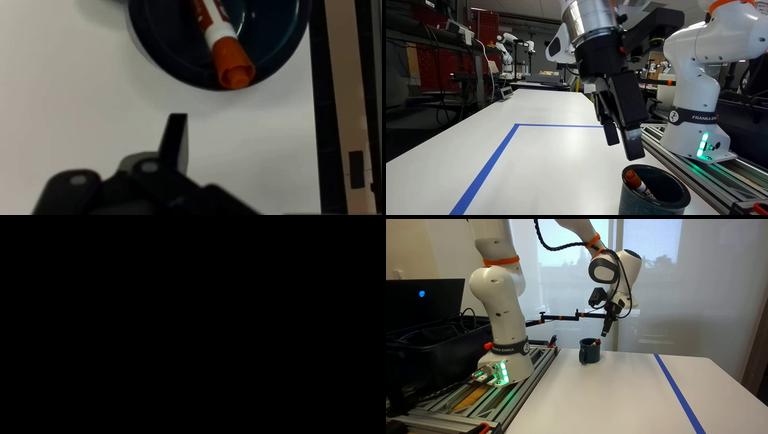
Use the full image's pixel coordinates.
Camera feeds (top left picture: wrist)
How far is the cup at pixel <272, 12> from me, looking through this camera?
255mm
How far is the marker at pixel <210, 9> from me, looking through this camera?
228mm
How far is the point at <381, 46> from me, looking through this camera?
1131mm
How far is the point at <110, 118> from me, looking through this camera?
288mm
How far is the point at <52, 47> from me, looking through this camera?
274mm
How far is the point at <144, 36> from me, looking through this camera?
204mm
